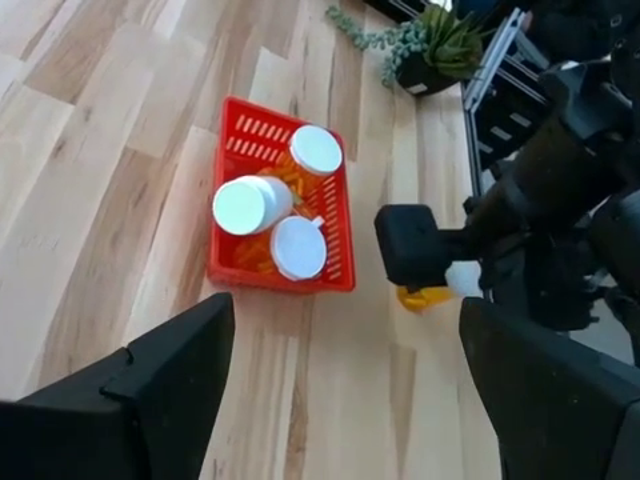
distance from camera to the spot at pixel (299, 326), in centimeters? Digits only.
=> 36.3
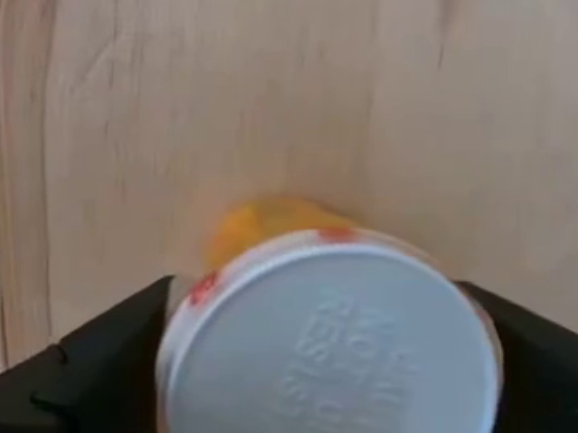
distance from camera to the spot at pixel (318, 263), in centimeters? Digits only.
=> 6.9
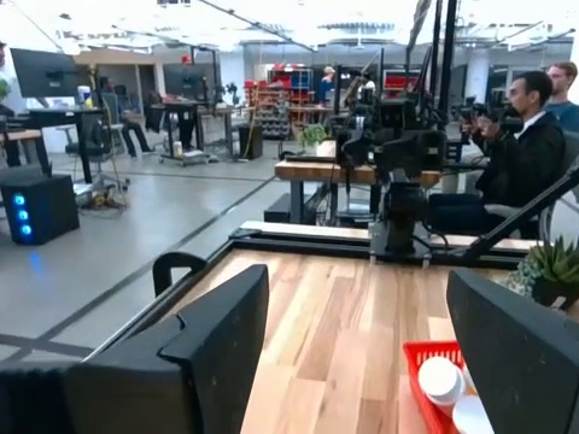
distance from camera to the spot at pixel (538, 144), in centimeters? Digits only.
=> 176.6
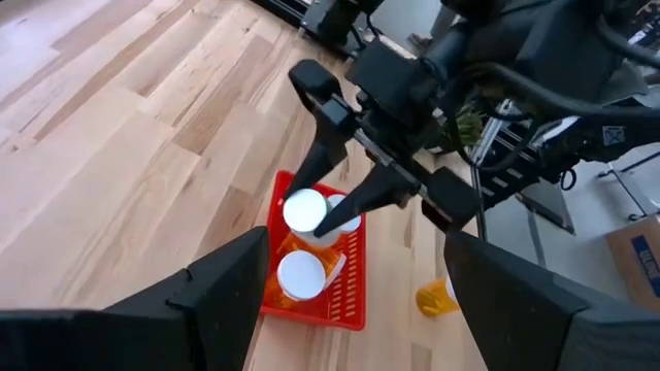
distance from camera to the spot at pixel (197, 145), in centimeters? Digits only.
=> 40.3
